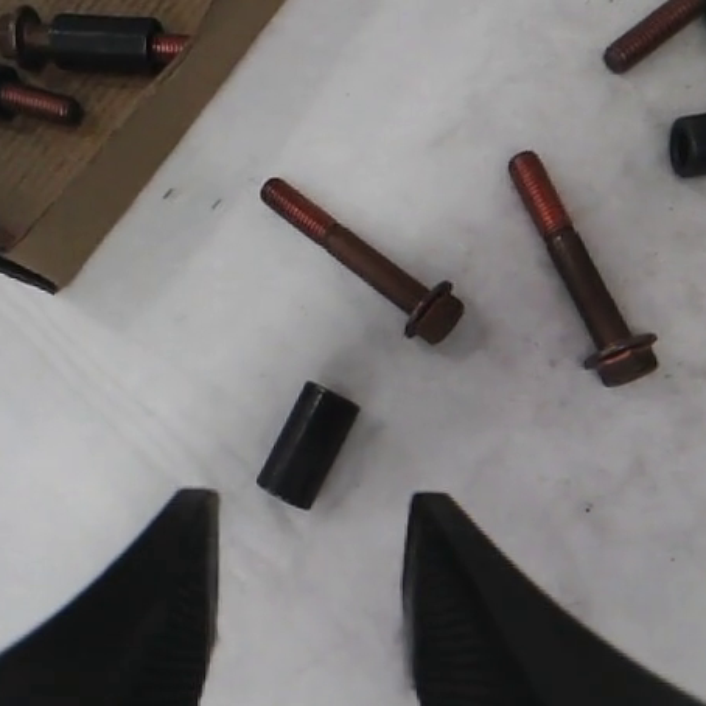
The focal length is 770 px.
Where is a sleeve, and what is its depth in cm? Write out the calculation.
Position in the image: (310, 443)
Edges: (281, 498), (334, 393)
Size in the image = sqrt((334 - 281)^2 + (498 - 393)^2) = 118 px
Physical size: about 3.3 cm
Distance from the camera = focal length * physical size / size in the image = 770 * 3.3 / 118 = 21.5 cm
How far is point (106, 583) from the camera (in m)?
0.087
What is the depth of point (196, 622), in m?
0.103
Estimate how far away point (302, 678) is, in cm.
22.0
